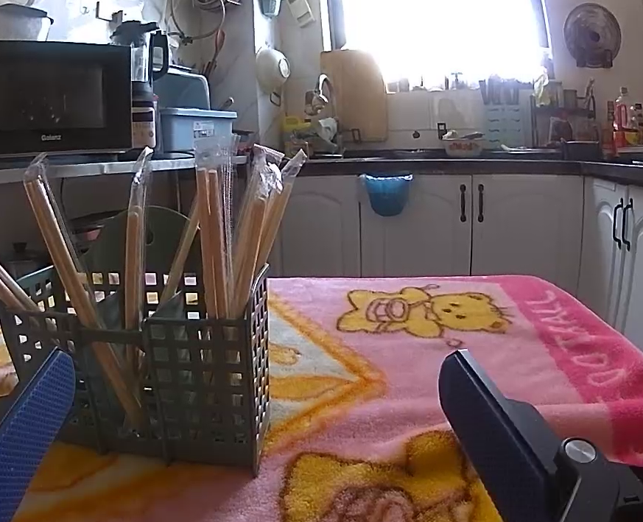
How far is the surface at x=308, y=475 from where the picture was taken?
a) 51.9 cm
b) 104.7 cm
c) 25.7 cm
c
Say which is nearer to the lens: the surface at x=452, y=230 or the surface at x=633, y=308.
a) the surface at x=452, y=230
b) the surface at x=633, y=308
b
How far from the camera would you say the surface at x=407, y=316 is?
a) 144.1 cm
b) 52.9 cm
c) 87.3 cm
b
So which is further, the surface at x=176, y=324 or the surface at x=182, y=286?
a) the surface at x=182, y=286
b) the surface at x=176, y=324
a
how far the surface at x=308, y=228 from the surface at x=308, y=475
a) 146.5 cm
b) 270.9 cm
a
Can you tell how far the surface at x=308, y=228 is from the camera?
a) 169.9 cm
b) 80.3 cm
a
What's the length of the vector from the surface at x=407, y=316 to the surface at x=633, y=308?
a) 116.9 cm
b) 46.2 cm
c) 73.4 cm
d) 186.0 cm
c
